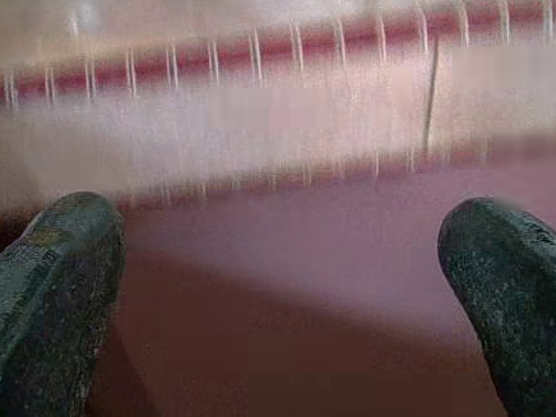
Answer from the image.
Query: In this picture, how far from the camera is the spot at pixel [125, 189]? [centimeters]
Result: Estimated at 27.9 centimeters.
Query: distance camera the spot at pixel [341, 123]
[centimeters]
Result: The camera is 26.2 centimeters from the spot at pixel [341, 123].
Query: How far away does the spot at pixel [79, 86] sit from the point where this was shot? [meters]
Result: Looks like 0.233 meters.
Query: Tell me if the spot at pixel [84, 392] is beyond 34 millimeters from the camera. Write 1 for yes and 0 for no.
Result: 1
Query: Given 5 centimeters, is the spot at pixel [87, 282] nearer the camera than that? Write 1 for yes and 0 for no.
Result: 0
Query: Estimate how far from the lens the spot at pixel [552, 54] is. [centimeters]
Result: Somewhere near 24.6 centimeters.
